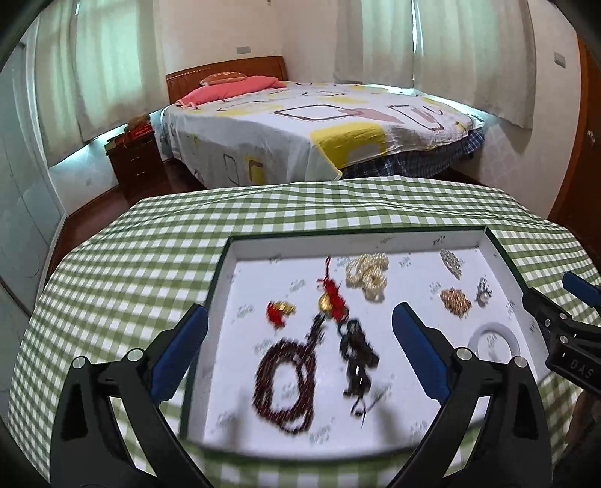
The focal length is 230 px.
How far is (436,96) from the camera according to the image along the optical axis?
45.29 inches

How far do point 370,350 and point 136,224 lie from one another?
1.390ft

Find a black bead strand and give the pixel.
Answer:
(357,357)

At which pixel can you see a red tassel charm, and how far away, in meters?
(332, 297), 0.211 meters

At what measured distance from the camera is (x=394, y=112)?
0.71 meters

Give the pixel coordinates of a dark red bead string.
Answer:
(286,383)

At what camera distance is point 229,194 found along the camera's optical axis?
438 mm

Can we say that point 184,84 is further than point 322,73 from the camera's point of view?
No

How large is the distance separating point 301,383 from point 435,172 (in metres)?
0.99

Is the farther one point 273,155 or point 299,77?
point 299,77

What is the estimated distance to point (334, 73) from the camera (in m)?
1.70

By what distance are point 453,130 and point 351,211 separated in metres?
0.96

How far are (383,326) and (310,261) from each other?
0.354 feet

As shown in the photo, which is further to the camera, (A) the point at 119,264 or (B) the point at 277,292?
(A) the point at 119,264

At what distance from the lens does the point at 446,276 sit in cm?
22.4

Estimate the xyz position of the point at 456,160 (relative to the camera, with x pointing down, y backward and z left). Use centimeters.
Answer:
(-43.4, -97.3, -82.7)

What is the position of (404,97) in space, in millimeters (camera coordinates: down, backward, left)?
(-869, -1094, -627)

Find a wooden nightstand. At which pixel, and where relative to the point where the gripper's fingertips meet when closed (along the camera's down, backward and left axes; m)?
(135, 161), offset (-0.701, -1.345, 1.365)

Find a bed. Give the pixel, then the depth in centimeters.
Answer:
(319,124), 48.1 centimeters

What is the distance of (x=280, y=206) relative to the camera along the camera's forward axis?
35.3 centimetres

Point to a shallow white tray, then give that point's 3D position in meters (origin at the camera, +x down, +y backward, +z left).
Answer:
[233, 278], at (0.040, -0.246, 0.074)

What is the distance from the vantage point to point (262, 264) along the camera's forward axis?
0.847 feet

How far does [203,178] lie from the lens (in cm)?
109.5
